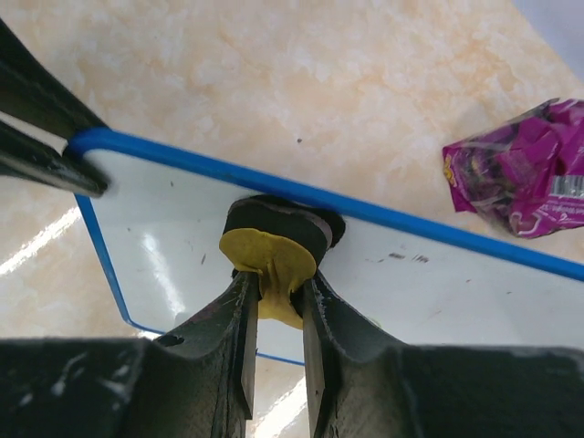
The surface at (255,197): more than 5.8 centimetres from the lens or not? yes
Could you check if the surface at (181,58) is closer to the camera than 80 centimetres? yes
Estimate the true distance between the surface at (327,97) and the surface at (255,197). They're about 26.9 centimetres apart.
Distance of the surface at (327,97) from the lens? I'd estimate 36.1 centimetres.
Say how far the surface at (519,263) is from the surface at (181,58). Roughly 33.1 centimetres in a straight line.
